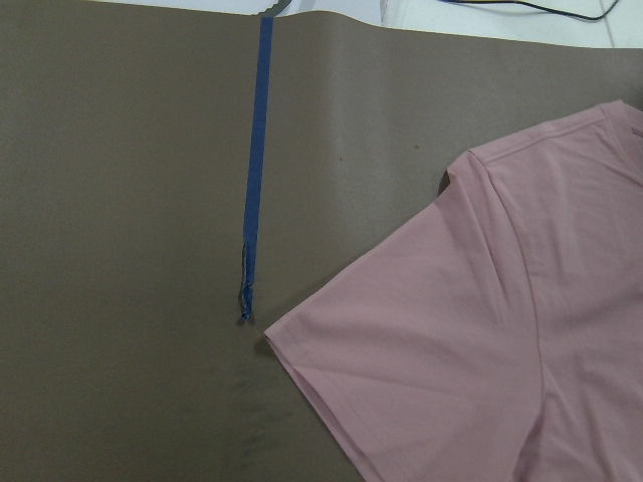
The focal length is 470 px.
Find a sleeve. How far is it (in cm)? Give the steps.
Pixel: (412, 353)
Opposite edges: (371, 250), (518, 451)
Apparent size = sqrt((518 - 371)^2 + (451 - 250)^2) = 249 px
True size ≈ 15.4 cm
Depth = focal length * true size / apparent size = 470 * 15.4 / 249 = 29.1 cm
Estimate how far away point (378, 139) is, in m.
0.358
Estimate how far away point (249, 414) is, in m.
0.278
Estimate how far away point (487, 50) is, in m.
0.401
